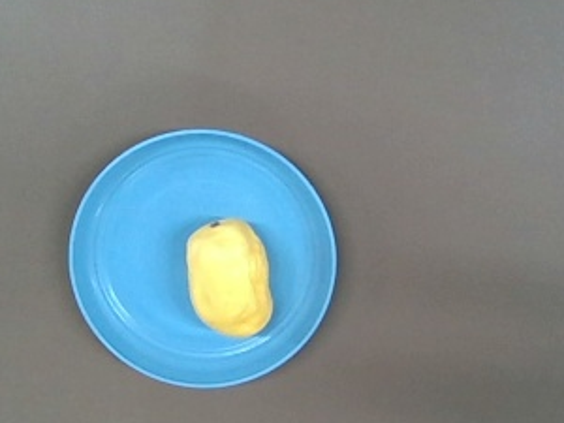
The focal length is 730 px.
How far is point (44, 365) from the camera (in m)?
0.586
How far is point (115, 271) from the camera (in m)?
0.561
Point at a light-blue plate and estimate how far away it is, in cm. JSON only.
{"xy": [185, 179], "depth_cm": 54.8}
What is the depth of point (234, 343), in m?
0.572
